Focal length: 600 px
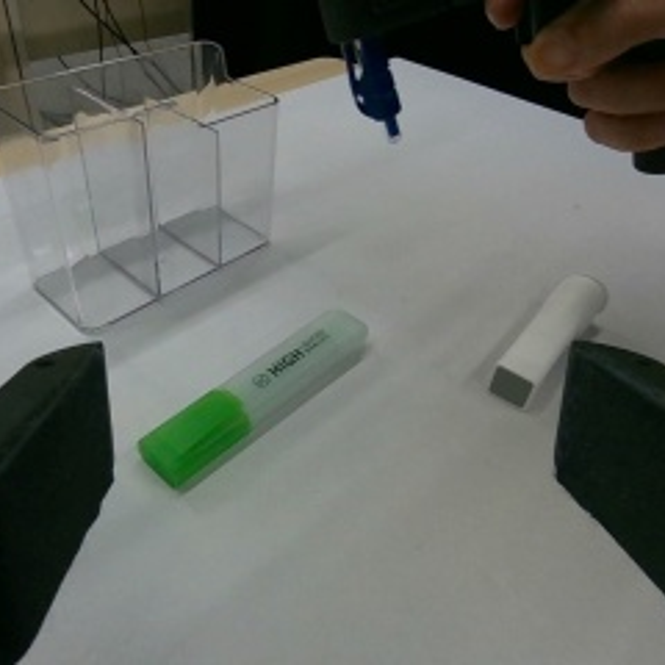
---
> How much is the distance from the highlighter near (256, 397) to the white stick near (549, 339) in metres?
0.138
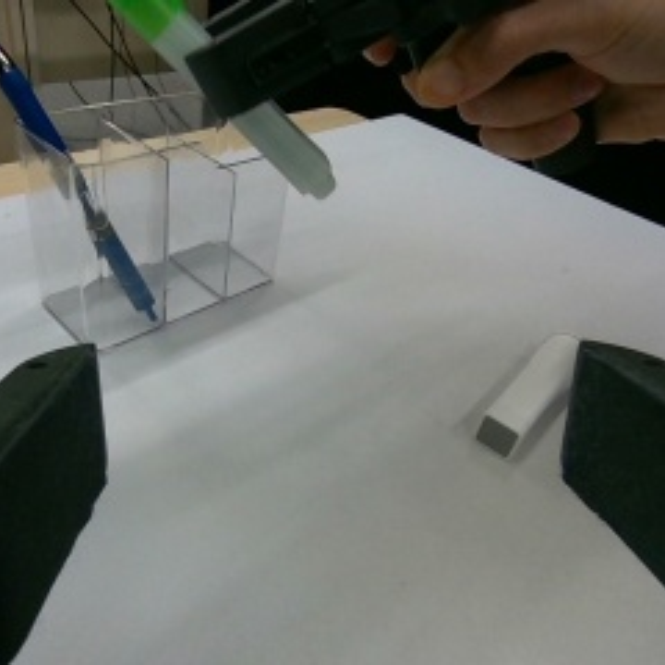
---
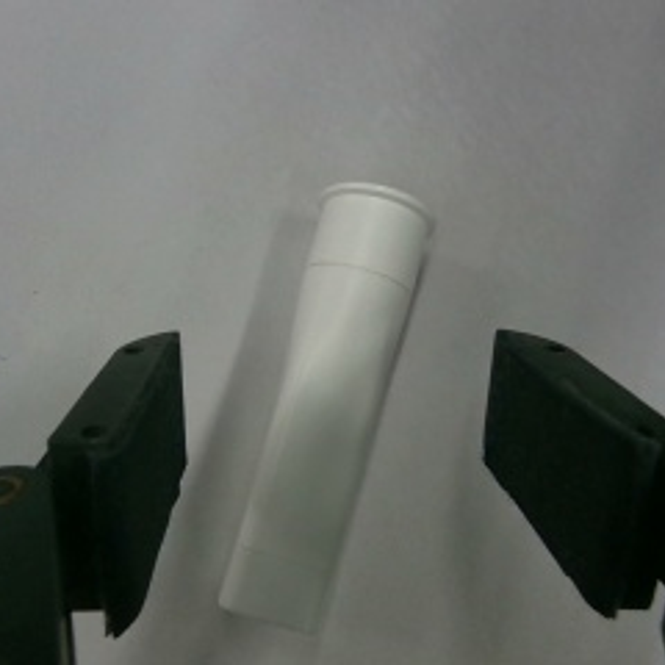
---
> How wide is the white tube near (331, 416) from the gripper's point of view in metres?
0.021
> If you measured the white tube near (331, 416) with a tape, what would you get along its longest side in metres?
0.088
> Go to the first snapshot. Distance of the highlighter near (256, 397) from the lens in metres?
0.251
